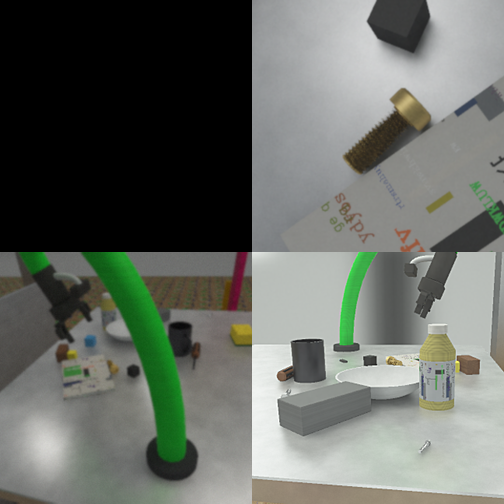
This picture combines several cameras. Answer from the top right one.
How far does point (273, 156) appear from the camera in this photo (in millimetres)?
246

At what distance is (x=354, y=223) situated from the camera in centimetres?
21.6

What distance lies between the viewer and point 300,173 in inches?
9.46

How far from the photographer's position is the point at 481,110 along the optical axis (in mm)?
209

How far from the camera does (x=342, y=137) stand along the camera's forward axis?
23.7cm

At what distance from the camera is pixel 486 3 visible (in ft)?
0.752

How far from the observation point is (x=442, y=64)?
0.753 feet

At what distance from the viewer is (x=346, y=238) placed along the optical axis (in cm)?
21.6
